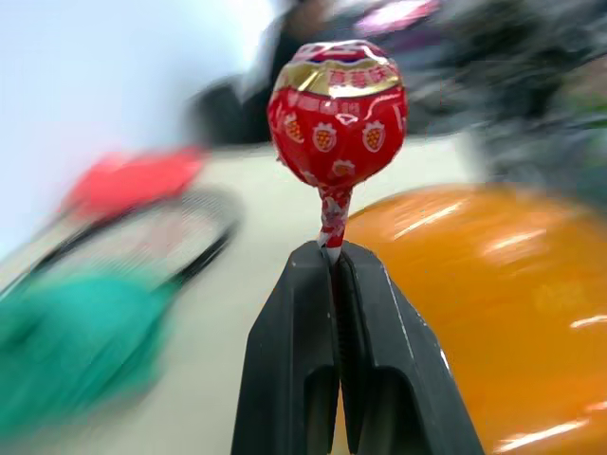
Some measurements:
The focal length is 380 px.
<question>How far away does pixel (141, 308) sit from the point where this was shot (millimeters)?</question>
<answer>It's 351 millimeters away.</answer>
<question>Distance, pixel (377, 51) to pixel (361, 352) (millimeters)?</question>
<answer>It's about 66 millimeters.</answer>
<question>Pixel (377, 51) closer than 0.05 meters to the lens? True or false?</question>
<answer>False</answer>
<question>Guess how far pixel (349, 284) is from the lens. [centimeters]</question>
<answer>Pixel (349, 284) sits about 7.5 centimeters away.</answer>
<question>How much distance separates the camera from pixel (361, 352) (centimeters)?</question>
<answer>Depth: 6.3 centimeters.</answer>
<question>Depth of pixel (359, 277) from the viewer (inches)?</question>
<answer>Pixel (359, 277) sits about 3.0 inches away.</answer>
